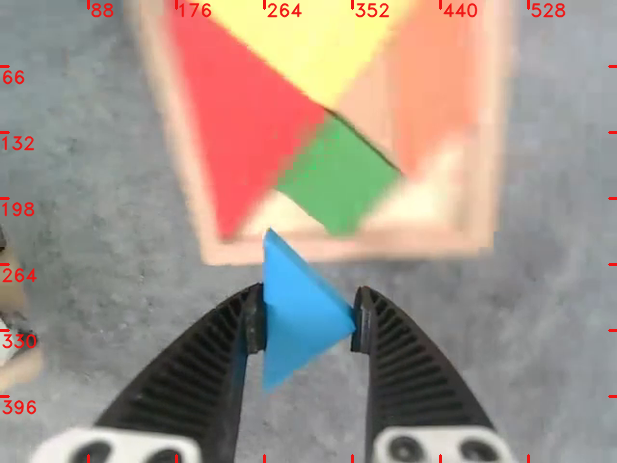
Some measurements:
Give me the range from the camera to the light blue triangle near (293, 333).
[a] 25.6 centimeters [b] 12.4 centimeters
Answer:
b
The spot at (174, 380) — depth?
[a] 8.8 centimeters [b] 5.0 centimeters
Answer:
a
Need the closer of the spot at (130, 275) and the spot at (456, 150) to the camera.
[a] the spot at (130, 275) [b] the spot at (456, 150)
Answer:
b
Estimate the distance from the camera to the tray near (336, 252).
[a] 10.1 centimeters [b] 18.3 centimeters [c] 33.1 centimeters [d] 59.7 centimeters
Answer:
b
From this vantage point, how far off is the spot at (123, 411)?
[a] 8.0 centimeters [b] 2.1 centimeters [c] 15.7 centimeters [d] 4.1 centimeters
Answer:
a
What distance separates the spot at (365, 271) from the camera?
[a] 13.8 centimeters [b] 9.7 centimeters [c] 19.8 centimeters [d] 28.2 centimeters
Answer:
c
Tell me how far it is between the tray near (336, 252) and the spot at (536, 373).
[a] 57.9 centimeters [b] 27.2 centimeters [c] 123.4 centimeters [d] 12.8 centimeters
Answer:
d
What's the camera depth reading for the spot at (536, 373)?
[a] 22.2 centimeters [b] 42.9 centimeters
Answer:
a
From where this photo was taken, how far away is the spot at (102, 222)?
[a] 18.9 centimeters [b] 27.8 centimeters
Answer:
a
